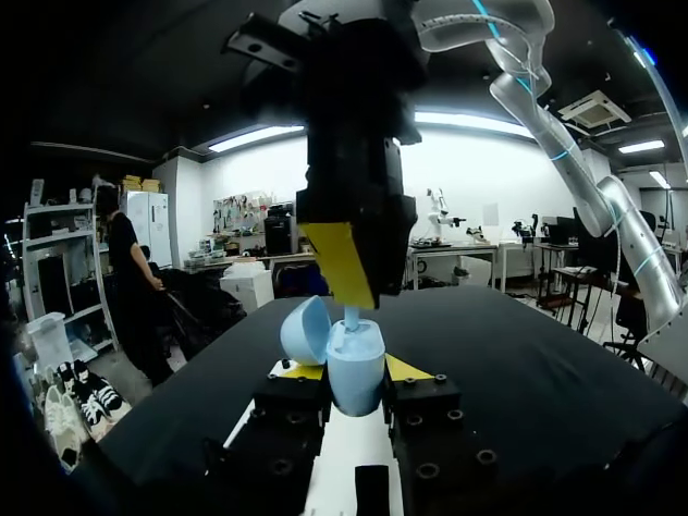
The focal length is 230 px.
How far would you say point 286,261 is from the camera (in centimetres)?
287.7

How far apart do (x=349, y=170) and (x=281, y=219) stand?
2.702 metres

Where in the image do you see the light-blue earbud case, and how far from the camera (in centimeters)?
(353, 371), 8.5 centimeters

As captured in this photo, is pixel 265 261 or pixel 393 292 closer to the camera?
pixel 393 292

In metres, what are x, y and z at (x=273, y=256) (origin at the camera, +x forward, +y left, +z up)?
(2.669, 0.841, 0.025)

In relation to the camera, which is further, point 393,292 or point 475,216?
point 475,216

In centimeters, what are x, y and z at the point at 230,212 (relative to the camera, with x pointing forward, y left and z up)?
(328.8, 180.8, 72.8)

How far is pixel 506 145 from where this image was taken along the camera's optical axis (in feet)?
8.655

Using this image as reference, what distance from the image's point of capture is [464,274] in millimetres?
2687

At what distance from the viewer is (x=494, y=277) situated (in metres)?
2.171

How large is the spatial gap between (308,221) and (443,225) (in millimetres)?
2842

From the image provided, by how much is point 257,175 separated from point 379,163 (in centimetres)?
360.5

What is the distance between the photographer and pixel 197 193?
3269 millimetres

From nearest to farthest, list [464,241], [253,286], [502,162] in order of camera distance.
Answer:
[253,286]
[464,241]
[502,162]

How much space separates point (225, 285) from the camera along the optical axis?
6.925 feet

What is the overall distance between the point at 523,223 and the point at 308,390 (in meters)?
3.296

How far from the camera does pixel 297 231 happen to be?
2.841 m

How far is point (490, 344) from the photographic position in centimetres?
29.0
